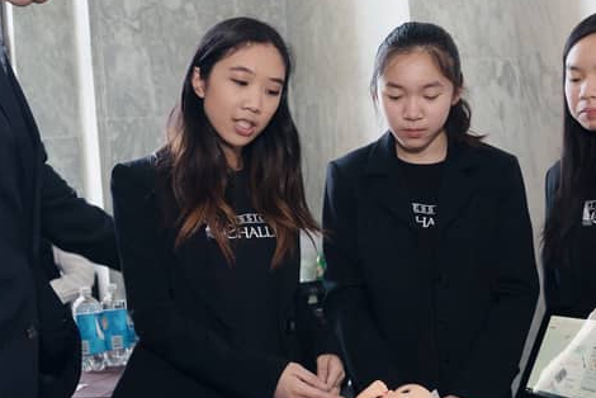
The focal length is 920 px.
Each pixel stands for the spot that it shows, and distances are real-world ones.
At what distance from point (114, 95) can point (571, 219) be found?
2406mm

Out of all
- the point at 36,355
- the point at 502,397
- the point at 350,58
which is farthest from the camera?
the point at 350,58

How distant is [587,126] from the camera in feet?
5.67

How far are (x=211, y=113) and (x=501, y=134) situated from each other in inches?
57.1

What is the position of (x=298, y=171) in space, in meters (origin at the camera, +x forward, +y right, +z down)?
(1.79, 0.00, -0.05)

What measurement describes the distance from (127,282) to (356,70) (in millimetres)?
1990

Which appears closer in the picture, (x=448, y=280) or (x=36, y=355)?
(x=36, y=355)

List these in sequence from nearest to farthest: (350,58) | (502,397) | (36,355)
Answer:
(36,355) → (502,397) → (350,58)

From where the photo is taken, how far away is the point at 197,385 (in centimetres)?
163

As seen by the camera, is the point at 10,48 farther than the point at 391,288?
Yes

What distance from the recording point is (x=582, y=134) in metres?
1.78

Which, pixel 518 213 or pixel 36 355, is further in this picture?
pixel 518 213

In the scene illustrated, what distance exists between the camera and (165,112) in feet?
12.5

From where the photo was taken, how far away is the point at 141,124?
377 centimetres

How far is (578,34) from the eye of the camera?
181 cm

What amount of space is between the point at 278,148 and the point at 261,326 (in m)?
0.35

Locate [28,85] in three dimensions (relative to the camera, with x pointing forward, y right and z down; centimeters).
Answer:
(397, -116, -49)

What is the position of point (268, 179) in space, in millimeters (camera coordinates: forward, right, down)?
(1742, -57, -37)

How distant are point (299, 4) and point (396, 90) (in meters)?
2.30

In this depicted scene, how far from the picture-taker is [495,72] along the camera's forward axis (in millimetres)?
2938

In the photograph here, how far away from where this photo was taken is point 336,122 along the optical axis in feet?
12.1

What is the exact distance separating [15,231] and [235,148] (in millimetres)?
708

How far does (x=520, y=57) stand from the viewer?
9.71 feet
